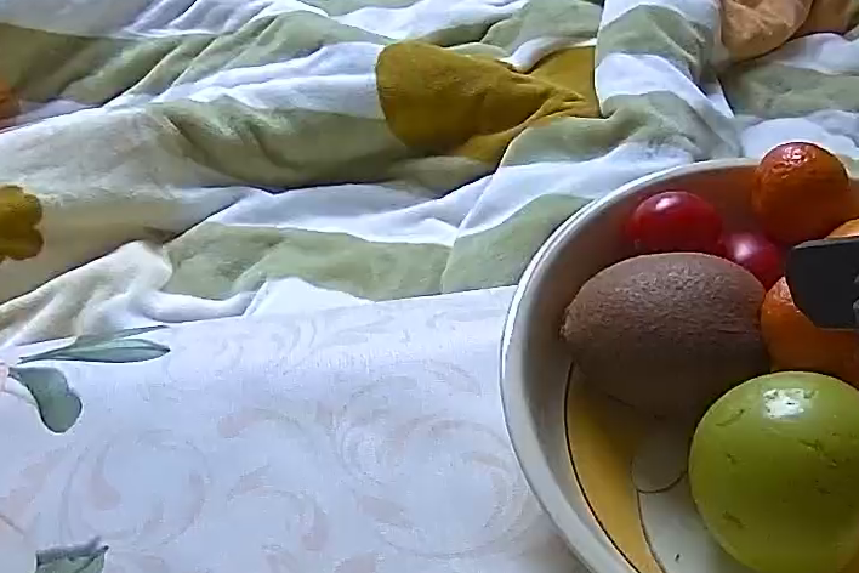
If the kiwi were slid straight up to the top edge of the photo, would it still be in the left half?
No.

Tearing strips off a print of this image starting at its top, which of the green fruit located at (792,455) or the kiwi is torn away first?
The kiwi.

